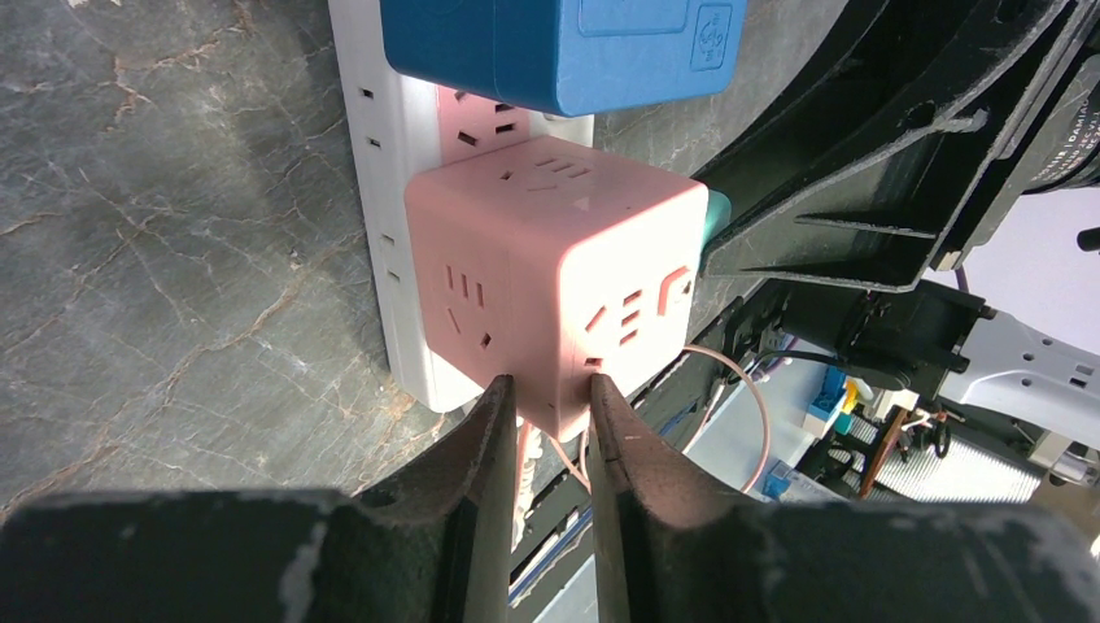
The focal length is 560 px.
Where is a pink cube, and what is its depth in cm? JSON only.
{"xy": [555, 227], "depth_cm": 12.3}
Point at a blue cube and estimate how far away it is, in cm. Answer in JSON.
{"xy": [563, 57], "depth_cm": 9.4}
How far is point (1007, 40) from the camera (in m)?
0.153
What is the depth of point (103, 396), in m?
0.144
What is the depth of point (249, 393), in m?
0.174
